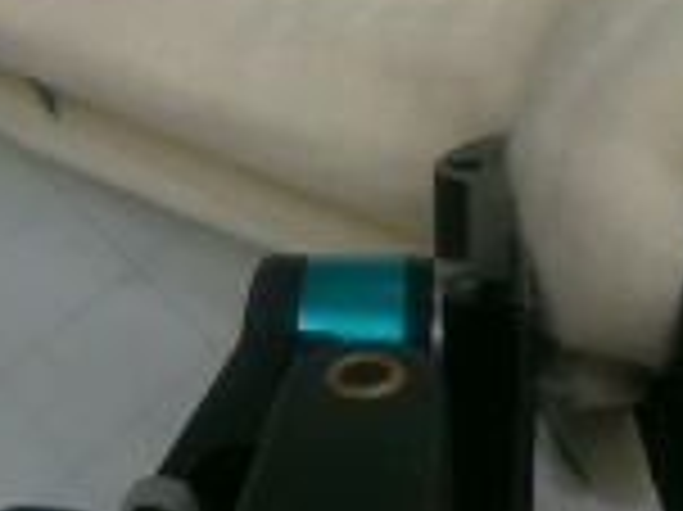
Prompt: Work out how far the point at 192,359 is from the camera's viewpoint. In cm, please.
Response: 14.5 cm

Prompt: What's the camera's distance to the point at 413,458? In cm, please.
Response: 6.2 cm

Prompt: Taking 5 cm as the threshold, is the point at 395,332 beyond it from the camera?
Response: yes

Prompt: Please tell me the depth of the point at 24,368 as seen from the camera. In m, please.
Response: 0.149 m

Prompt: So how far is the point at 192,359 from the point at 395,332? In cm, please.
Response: 6.9 cm

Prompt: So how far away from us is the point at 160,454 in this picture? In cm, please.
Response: 13.9 cm

